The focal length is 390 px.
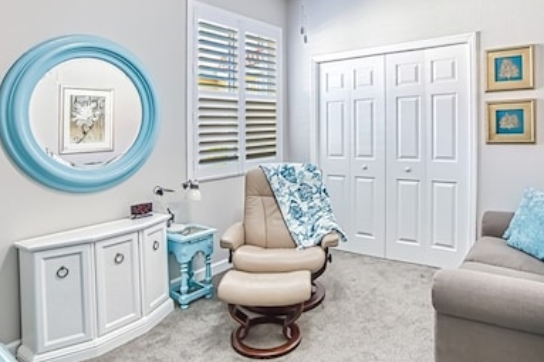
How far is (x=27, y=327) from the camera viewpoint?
2461 mm

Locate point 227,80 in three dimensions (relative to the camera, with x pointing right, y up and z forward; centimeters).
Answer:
(-41, 98, 373)

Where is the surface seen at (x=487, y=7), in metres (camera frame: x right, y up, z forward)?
(1.85, 1.48, 3.07)

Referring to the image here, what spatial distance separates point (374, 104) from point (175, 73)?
1.95 m

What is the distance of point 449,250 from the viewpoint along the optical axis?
3550mm

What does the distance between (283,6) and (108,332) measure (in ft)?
11.7

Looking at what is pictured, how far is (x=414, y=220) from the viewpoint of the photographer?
3750 mm

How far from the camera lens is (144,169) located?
3128 millimetres

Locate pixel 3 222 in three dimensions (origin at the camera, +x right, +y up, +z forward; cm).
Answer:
(-154, -22, 245)

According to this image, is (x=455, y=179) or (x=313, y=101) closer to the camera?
(x=455, y=179)

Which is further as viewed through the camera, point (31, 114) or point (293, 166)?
point (293, 166)

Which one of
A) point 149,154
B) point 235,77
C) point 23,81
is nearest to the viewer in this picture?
point 23,81

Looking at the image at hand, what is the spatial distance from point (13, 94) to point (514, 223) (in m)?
3.37

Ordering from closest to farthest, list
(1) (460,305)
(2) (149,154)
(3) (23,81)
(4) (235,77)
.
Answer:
1. (1) (460,305)
2. (3) (23,81)
3. (2) (149,154)
4. (4) (235,77)

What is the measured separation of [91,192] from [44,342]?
35.9 inches

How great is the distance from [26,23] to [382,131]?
3007 mm

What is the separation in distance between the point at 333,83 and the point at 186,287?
8.19 feet

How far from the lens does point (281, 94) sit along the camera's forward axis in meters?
4.41

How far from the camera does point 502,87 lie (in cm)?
306

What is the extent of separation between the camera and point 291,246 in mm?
3231

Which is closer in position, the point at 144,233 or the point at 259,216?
the point at 144,233

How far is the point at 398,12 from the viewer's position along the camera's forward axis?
3.58m

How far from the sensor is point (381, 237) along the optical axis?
13.1 ft
